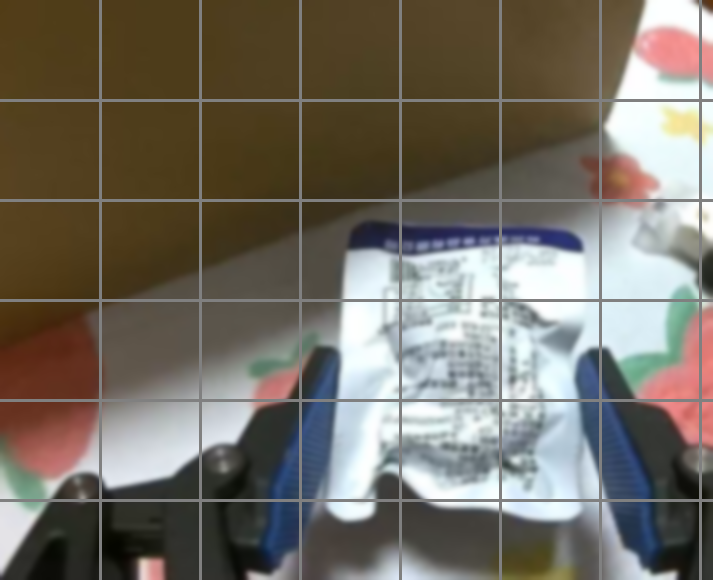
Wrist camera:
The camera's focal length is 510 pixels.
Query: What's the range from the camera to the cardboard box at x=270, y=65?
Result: about 12.6 cm
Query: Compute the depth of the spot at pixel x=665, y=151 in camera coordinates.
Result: about 20.6 cm
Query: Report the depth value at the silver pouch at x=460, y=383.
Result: about 12.2 cm
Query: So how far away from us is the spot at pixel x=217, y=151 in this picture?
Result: about 14.4 cm
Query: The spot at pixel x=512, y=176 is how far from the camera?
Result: about 20.4 cm
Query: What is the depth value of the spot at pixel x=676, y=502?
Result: about 6.6 cm
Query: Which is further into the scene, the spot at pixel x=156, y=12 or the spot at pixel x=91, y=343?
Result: the spot at pixel x=91, y=343
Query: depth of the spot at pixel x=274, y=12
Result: about 11.3 cm
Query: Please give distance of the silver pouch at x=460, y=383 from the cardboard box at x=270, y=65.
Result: about 9.5 cm
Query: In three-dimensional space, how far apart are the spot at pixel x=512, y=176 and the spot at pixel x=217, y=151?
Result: about 12.3 cm
